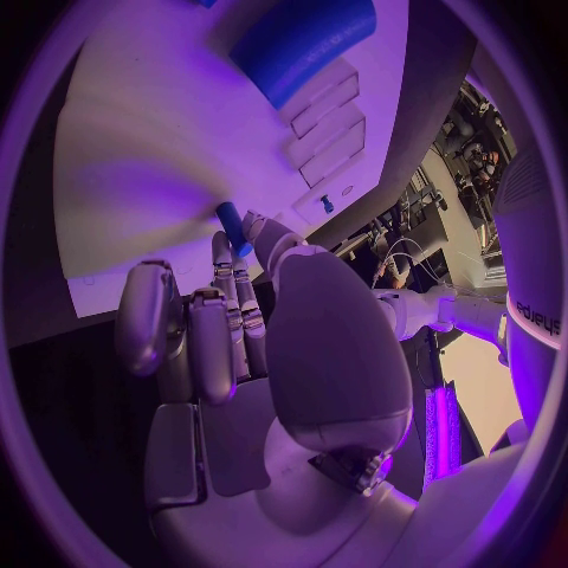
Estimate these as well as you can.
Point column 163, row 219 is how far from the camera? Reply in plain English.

Measured from the camera, point column 163, row 219 is 111 millimetres away.

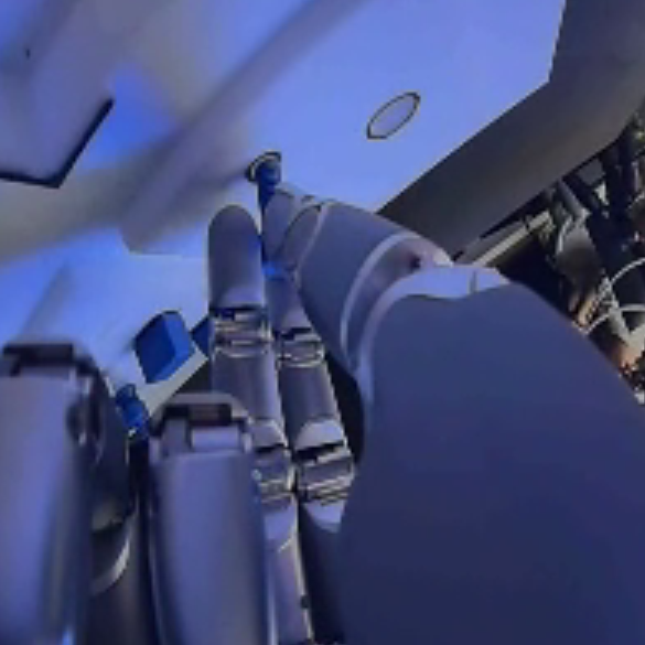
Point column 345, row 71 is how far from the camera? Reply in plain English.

Measured from the camera, point column 345, row 71 is 122 millimetres away.

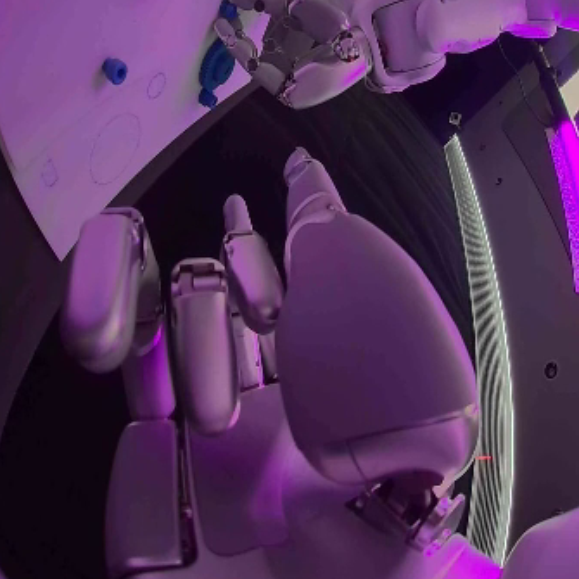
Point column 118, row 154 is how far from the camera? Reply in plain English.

Measured from the camera, point column 118, row 154 is 180 millimetres away.

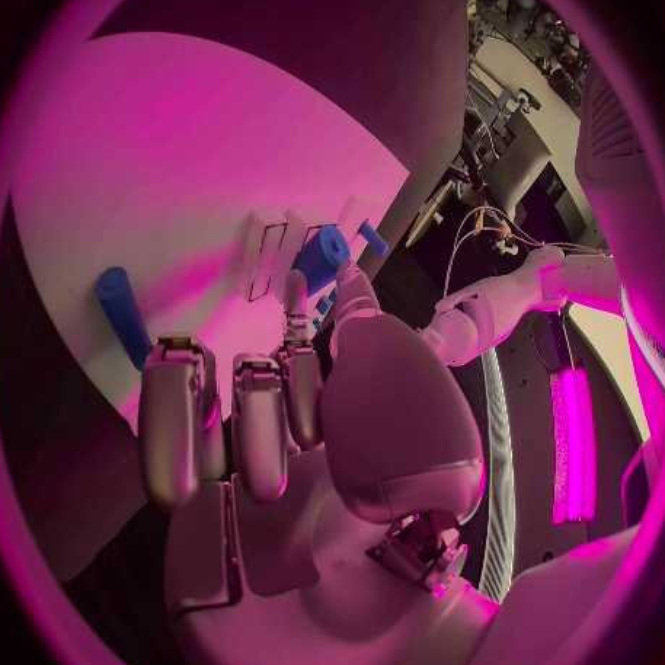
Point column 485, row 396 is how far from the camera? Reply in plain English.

Measured from the camera, point column 485, row 396 is 2100 millimetres away.

